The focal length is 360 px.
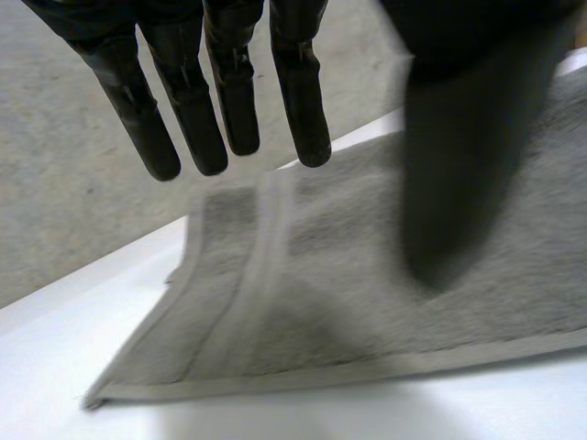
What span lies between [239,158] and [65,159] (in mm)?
275

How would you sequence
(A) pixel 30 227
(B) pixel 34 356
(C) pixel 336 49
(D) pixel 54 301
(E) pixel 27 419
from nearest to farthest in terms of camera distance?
(E) pixel 27 419 < (B) pixel 34 356 < (D) pixel 54 301 < (A) pixel 30 227 < (C) pixel 336 49

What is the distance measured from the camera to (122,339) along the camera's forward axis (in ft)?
0.890

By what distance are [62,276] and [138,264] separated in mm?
211

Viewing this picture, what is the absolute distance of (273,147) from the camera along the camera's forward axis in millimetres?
693

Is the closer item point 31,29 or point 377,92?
point 31,29

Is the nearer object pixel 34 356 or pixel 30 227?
pixel 34 356

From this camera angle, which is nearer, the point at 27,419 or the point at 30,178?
the point at 27,419

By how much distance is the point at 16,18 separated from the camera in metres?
0.483

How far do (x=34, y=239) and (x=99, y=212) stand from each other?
0.094m

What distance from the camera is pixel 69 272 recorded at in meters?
0.547

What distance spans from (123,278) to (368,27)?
70.0cm

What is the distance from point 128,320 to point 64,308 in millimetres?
136

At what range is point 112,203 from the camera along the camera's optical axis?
0.567 m

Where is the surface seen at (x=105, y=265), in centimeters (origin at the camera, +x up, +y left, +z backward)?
(-6.1, 27.0, -51.4)

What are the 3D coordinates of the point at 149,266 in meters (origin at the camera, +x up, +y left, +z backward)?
(-0.048, 0.161, -0.401)

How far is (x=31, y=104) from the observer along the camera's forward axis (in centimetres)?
50.2

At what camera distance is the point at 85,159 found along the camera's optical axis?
542mm

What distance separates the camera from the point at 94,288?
40.4 cm

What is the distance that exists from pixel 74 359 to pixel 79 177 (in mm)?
355

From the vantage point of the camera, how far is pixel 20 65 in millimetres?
491

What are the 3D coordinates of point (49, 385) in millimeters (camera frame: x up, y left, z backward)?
(-117, 176, -255)

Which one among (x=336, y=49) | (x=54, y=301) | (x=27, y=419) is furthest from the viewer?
(x=336, y=49)
